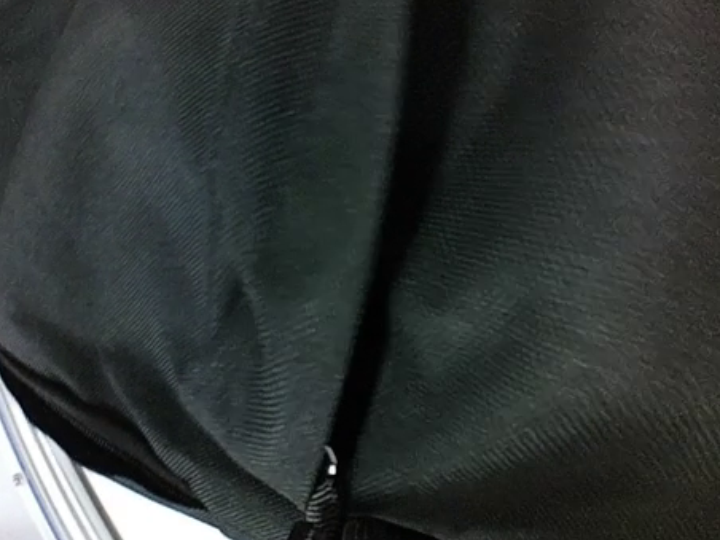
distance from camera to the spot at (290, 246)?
About 112 mm.
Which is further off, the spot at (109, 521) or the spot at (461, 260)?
The spot at (109, 521) is further away.
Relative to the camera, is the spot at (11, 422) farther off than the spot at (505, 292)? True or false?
true
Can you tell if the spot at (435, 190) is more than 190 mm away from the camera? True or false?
false
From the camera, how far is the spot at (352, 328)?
Roughly 105 mm from the viewpoint.
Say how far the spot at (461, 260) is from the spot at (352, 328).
The distance is about 25 mm.
